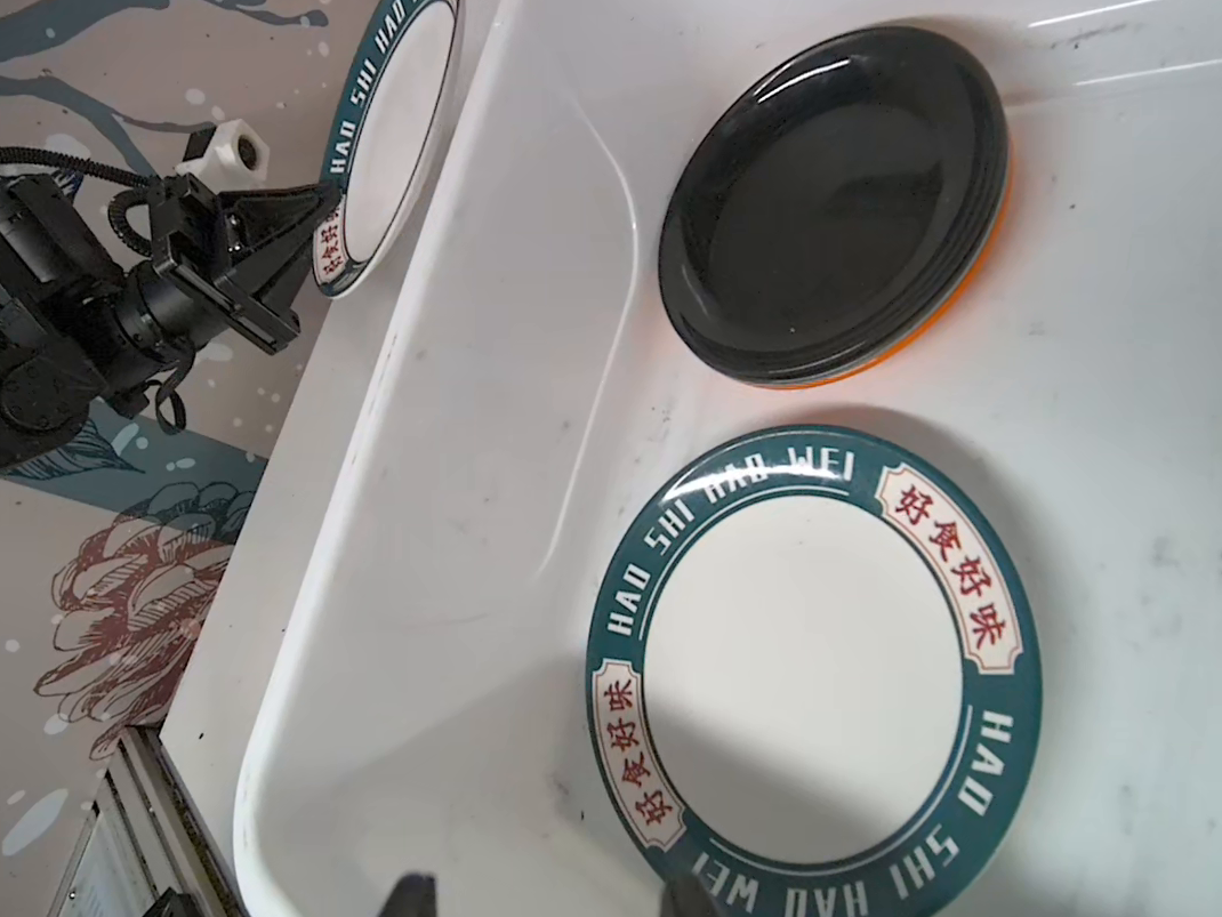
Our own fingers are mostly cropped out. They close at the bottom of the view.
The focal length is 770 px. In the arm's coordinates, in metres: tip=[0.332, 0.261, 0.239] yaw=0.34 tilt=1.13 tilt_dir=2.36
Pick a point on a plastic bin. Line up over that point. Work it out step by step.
Plastic bin: at (402, 459)
Where the gripper would land: (1018, 897)
Offset right in the picture: about -0.155 m
Offset up in the picture: about 0.150 m
Picture right, in the arm's axes = (cos(yaw), sin(yaw)) = (cos(0.34), sin(0.34)) = (0.943, 0.333)
Picture up, in the arm's axes = (-sin(yaw), cos(yaw)) = (-0.333, 0.943)
Move = offset right * picture right + offset up * picture up = -0.155 * (0.943, 0.333) + 0.150 * (-0.333, 0.943) = (-0.196, 0.090) m
New position = tip + move = (0.332, 0.261) + (-0.196, 0.090) = (0.136, 0.351) m
Distance to move = sqrt((-0.196)^2 + 0.090^2) = 0.216 m
Lined up before moving (within 0.02 m)? 0.216 >= 0.02, so no
